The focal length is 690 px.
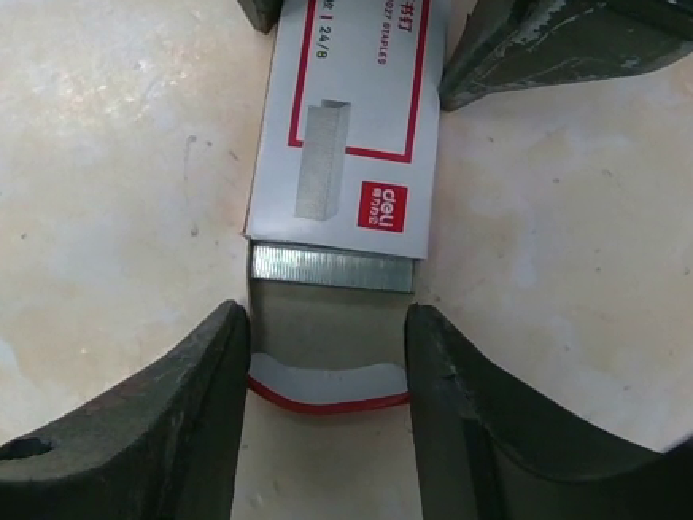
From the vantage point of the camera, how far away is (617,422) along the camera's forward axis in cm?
15.6

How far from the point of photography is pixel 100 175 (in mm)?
156

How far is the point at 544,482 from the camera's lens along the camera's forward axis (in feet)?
0.170

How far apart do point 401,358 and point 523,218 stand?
43 millimetres

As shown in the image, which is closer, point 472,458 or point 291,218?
point 472,458

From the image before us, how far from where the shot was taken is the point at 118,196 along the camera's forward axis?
6.12 inches

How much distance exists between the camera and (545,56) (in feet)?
0.340

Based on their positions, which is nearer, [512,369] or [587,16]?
[587,16]

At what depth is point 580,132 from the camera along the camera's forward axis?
6.38 inches

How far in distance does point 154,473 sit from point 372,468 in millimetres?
89

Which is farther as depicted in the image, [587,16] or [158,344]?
[158,344]

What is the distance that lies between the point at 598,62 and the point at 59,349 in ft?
0.403

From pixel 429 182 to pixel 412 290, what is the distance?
0.079 ft

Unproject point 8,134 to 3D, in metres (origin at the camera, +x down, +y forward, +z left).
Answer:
(-0.029, 0.155, 0.077)

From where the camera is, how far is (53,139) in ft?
0.511

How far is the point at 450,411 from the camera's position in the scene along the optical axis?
90mm

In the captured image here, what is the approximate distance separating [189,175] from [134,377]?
0.066 m

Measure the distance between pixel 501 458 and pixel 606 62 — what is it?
0.195 ft

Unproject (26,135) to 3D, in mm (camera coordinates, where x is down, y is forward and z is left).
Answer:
(-28, 156, 73)

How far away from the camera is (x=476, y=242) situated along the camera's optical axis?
158 millimetres

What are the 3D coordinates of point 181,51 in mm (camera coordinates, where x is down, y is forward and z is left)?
(-49, 159, 39)
